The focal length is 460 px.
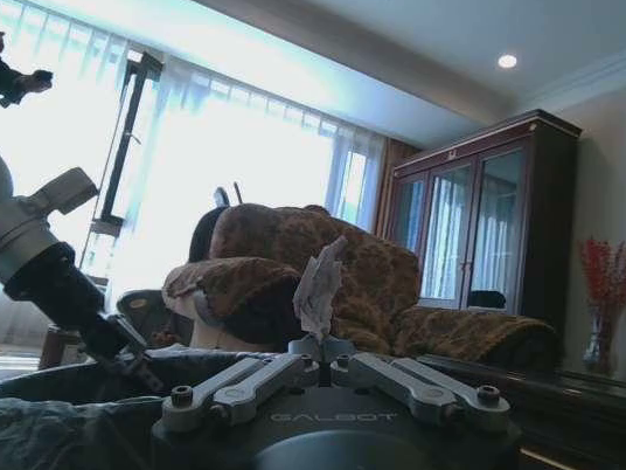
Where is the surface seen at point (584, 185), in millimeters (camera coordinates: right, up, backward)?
(1786, 327, -3059)

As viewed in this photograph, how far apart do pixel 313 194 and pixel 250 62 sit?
128.0cm

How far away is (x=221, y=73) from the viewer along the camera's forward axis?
3.777 metres

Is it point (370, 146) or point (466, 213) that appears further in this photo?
point (370, 146)

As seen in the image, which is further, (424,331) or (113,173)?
(113,173)

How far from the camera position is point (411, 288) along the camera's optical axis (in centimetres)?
212.4

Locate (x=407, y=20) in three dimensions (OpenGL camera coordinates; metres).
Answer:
(0.617, 1.411, -3.040)

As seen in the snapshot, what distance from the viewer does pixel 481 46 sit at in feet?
10.384

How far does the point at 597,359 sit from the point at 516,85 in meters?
2.115

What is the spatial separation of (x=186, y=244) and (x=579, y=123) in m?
3.008

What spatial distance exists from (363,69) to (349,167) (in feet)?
3.854

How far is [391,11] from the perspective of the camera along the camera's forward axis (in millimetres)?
2973

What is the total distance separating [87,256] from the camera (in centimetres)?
331.8

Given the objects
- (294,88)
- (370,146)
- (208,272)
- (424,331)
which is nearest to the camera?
(208,272)

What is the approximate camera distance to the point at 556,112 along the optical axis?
11.138 feet

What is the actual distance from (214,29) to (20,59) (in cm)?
144.2

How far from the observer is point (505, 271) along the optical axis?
9.798 ft

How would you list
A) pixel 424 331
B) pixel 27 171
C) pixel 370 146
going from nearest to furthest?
pixel 424 331 < pixel 27 171 < pixel 370 146

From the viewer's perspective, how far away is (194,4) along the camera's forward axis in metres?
2.869

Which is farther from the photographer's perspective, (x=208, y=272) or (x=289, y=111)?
(x=289, y=111)

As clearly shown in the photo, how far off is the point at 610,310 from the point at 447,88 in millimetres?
1994

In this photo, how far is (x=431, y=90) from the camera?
140.49 inches

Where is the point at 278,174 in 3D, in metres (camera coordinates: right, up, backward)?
(-0.307, 0.532, -4.059)
